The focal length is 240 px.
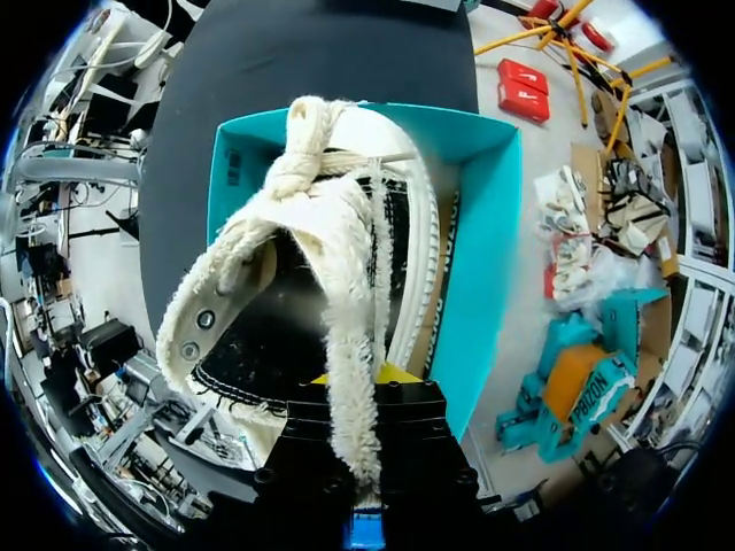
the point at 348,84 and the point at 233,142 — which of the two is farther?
the point at 348,84

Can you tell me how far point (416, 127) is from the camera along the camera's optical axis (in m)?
0.202

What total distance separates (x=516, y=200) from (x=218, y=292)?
222 mm

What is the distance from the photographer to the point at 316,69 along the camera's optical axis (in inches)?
11.46

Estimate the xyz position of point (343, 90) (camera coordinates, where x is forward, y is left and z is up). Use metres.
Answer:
(0.299, 0.039, 0.285)

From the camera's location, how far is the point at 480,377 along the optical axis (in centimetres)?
21.1

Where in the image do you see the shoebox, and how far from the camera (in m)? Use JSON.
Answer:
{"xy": [488, 230], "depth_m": 0.224}

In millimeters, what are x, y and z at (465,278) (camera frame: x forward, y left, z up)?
(272, -115, -6)

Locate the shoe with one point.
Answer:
(334, 230)

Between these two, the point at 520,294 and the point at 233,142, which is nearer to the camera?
the point at 233,142

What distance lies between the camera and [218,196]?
20.0 centimetres

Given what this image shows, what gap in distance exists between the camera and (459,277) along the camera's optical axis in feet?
0.937

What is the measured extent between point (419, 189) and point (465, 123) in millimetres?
136

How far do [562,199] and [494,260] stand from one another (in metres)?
1.240

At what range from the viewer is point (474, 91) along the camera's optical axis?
0.284 m

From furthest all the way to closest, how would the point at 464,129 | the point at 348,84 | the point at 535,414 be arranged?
1. the point at 535,414
2. the point at 348,84
3. the point at 464,129

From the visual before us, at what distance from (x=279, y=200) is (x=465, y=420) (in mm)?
273

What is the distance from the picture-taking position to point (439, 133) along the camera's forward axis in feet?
0.689

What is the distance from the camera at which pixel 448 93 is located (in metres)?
0.289
